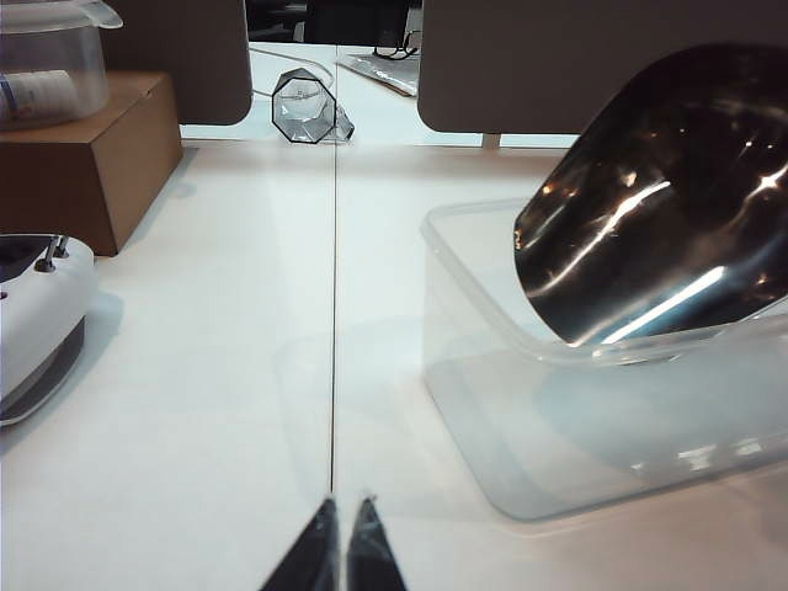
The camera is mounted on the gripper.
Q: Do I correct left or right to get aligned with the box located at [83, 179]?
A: Left.
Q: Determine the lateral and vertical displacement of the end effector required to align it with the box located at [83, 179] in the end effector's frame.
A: Left: 23.0 centimeters, down: 4.5 centimeters.
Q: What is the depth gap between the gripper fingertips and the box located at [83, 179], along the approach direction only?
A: About 33.7 centimeters.
